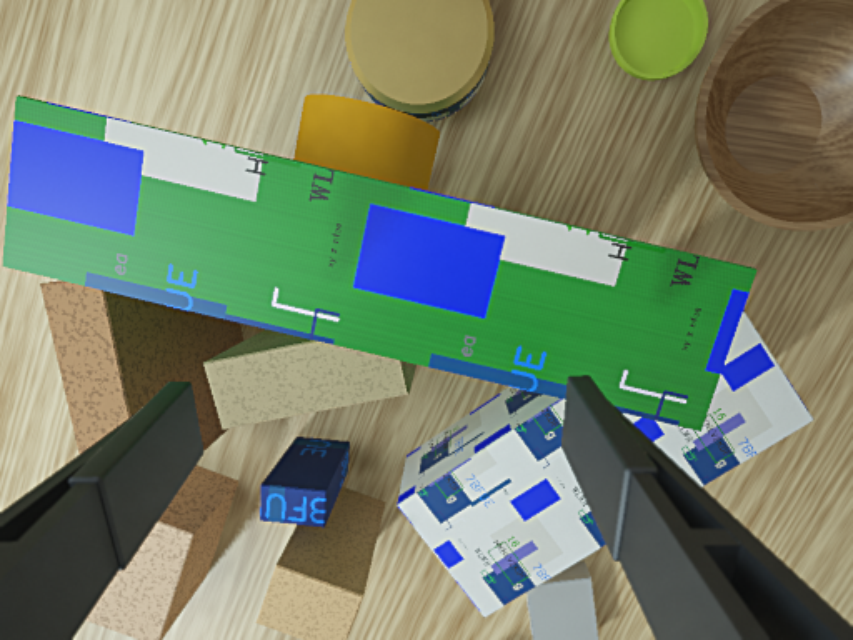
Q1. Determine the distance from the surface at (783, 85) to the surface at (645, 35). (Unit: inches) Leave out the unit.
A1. 3.5

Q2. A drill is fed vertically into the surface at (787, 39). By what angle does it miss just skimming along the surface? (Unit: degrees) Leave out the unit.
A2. 43

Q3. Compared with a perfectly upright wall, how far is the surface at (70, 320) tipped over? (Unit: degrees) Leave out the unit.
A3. 90

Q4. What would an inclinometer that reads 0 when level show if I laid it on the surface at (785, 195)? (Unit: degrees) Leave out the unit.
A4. 45

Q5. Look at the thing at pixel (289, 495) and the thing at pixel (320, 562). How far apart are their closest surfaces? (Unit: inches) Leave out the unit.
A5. 0.3

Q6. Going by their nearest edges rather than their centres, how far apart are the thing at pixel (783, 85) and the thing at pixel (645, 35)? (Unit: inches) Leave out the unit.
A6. 0.7

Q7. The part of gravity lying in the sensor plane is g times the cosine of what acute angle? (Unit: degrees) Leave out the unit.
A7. 80

